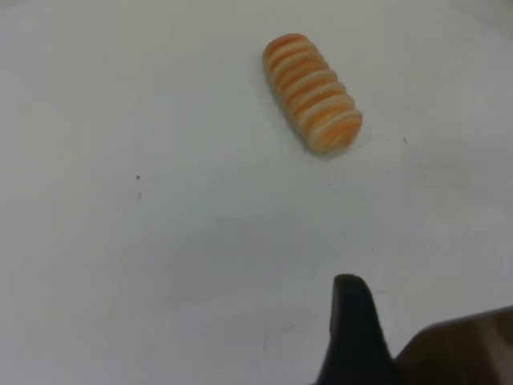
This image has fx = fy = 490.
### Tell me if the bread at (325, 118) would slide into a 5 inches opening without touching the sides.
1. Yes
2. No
1

